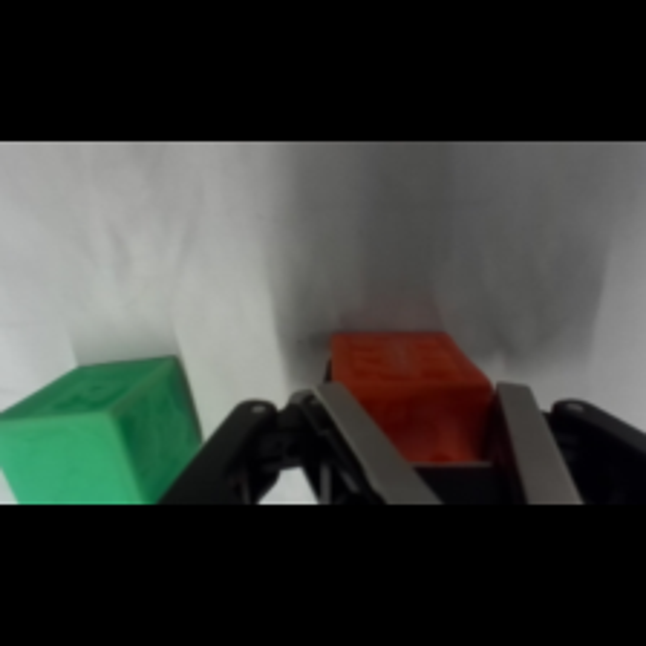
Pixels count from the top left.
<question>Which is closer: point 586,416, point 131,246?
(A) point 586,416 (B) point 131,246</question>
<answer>A</answer>
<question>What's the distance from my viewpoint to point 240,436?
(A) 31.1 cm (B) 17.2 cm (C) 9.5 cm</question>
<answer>C</answer>
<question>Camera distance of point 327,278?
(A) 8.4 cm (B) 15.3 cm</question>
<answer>B</answer>
